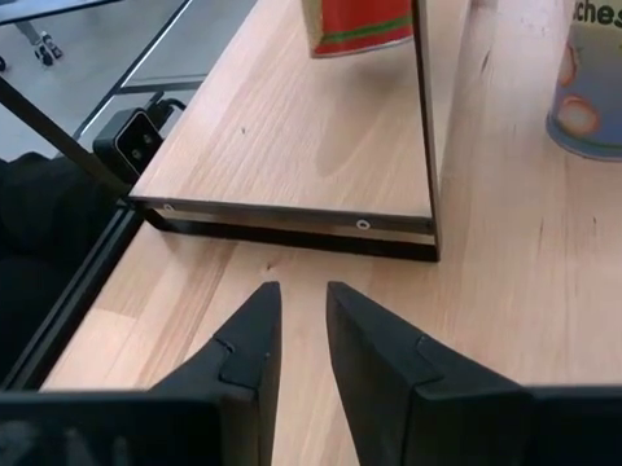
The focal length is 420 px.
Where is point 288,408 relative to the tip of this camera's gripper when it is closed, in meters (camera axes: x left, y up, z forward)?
(0.011, -0.070, 0.102)

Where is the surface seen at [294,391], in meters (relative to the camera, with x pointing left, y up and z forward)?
(0.009, -0.082, 0.217)

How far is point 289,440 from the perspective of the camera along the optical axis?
202mm

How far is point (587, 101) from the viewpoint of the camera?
0.242 m

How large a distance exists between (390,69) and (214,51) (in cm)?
217.0

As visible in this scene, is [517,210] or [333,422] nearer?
[333,422]

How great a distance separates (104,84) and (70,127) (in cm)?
36.2

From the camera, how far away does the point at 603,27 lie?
0.702 ft

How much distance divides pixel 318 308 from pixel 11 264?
1.376ft

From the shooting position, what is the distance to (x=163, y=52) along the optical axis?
236.5 cm

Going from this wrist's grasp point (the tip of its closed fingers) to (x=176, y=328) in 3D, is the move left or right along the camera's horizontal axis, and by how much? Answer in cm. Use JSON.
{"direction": "left", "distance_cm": 8.4}

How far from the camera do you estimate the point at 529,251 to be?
23.6cm

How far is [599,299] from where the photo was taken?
213 millimetres

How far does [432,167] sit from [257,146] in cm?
13.7

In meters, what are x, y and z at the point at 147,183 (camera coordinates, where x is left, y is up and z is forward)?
(0.113, 0.034, 0.280)

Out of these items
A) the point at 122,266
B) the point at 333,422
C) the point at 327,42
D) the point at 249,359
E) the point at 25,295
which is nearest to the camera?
the point at 249,359

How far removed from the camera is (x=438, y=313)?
22.6 centimetres

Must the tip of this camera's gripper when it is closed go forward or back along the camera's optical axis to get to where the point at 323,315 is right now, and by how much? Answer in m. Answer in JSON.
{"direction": "forward", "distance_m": 0.130}

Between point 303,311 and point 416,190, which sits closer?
point 416,190

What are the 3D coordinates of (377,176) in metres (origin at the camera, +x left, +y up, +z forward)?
(-0.035, 0.030, 0.232)

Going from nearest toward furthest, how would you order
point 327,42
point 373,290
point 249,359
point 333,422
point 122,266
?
1. point 249,359
2. point 333,422
3. point 373,290
4. point 327,42
5. point 122,266

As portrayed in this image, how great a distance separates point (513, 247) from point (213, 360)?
215 mm

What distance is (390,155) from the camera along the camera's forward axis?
240 millimetres

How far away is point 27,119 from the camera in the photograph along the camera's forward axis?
0.699 feet

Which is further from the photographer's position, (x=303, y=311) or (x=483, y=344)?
(x=303, y=311)

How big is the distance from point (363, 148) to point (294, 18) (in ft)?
0.620

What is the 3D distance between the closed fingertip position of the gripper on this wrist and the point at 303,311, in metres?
0.138
